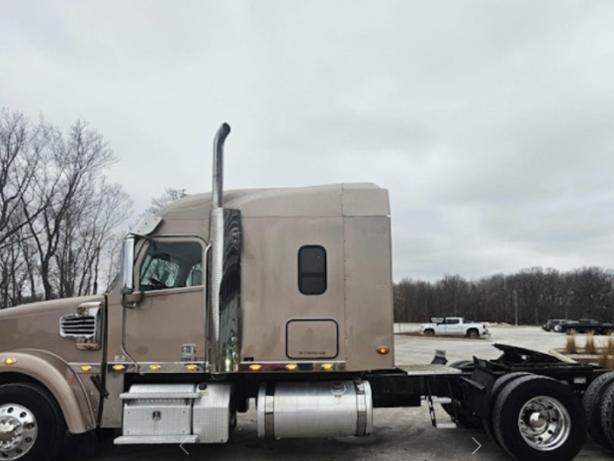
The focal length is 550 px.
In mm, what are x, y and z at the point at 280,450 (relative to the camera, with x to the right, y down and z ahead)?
(-325, 2707, 6765)

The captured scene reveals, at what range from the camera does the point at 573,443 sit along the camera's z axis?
5751 millimetres

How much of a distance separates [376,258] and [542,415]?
2.49 metres

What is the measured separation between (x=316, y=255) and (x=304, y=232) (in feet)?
0.96

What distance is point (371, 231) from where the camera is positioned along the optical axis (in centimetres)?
610

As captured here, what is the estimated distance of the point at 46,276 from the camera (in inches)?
1787

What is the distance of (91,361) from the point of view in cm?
609

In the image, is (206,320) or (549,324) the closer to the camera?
(206,320)

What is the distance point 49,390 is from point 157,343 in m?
1.16

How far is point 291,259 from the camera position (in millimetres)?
6075

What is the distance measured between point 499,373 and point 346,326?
200 centimetres

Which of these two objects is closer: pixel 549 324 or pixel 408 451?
pixel 408 451

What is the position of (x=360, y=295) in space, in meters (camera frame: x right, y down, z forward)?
(0.59, 0.71, 6.00)

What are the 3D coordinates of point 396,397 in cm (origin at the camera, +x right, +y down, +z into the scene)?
(109, 201, 659)

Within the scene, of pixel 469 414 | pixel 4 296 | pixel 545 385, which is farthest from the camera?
pixel 4 296

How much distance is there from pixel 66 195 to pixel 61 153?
3.53m

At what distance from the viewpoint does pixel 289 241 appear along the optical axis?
20.0 ft

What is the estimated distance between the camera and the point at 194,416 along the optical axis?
19.1 feet

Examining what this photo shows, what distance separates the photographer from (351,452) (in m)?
6.61

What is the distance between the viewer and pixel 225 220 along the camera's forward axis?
6.06 meters

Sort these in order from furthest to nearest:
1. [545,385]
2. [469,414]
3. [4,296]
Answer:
[4,296], [469,414], [545,385]

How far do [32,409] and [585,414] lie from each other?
6038mm

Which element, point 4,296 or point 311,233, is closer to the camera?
point 311,233
